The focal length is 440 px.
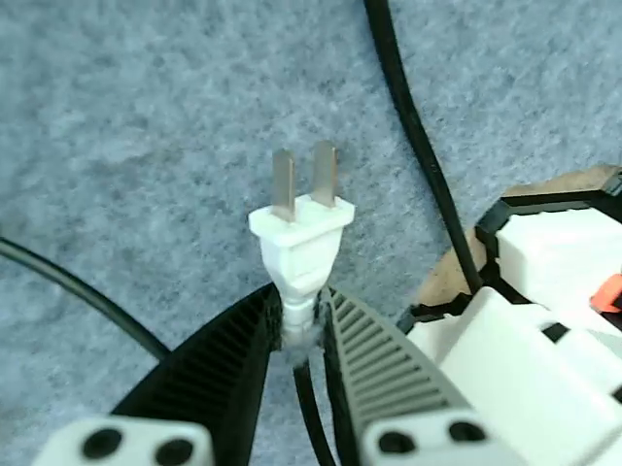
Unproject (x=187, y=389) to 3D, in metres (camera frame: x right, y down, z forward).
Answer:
(-0.025, 0.031, 0.087)

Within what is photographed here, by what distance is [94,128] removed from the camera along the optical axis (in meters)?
0.09

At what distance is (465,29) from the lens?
0.11 meters

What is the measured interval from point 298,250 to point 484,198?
0.258 ft

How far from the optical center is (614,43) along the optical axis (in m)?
0.13

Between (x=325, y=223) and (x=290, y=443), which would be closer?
(x=325, y=223)

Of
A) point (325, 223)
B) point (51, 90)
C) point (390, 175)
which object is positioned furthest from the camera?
point (390, 175)

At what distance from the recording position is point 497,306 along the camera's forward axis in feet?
0.46

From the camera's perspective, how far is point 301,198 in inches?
4.45

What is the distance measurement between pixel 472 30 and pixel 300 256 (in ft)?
0.24

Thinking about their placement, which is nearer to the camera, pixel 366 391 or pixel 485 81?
pixel 366 391

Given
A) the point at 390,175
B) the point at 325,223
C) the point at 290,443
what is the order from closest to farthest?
the point at 325,223, the point at 390,175, the point at 290,443

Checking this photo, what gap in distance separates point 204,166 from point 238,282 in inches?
1.52

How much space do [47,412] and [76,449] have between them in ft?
0.24

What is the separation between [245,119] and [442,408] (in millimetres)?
74

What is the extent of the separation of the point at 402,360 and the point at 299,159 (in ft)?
0.18

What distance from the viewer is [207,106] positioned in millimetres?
97

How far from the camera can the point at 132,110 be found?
91mm

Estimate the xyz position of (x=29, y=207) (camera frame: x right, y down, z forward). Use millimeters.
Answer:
(-60, -6, 94)

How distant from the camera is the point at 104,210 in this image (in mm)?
101

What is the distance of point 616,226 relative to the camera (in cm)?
17.2

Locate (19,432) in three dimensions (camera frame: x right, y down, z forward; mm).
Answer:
(-85, 58, 128)
